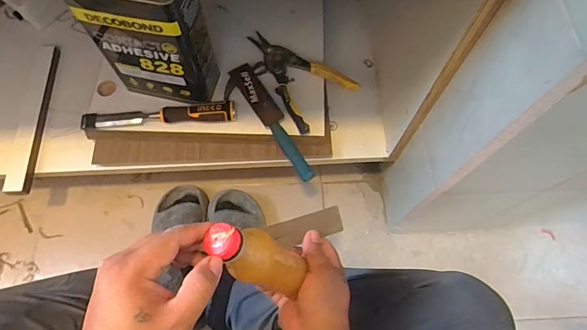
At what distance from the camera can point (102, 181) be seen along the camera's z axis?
2.798ft

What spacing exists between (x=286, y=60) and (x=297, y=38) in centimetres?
6.9

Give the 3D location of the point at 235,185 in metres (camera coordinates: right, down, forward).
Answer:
(-0.129, 0.045, 0.834)

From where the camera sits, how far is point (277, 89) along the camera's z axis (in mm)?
705

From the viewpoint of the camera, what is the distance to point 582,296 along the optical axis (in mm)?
762

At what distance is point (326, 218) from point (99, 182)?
0.619m

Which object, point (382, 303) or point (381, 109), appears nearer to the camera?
point (382, 303)

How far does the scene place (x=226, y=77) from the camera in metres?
0.723

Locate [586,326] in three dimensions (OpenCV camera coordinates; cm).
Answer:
(57.2, 31.6, 73.6)

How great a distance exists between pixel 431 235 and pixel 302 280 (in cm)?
50.1

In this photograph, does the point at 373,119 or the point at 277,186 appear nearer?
the point at 373,119

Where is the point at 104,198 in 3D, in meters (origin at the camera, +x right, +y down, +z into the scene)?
(-0.418, 0.073, 0.833)

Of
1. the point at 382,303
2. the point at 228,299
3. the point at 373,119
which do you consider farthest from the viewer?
the point at 373,119

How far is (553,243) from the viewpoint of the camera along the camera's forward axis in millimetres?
817

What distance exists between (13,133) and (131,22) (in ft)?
1.258

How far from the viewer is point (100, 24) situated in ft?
1.787

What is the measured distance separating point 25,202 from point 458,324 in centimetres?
87.5

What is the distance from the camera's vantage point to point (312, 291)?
41.1cm

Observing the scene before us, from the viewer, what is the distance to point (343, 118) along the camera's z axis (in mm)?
761

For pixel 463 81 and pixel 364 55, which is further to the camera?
pixel 364 55

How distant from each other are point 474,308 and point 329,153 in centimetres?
36.2

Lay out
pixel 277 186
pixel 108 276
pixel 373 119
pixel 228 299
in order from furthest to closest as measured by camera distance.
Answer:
pixel 277 186, pixel 373 119, pixel 228 299, pixel 108 276

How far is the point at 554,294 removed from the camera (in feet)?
2.549
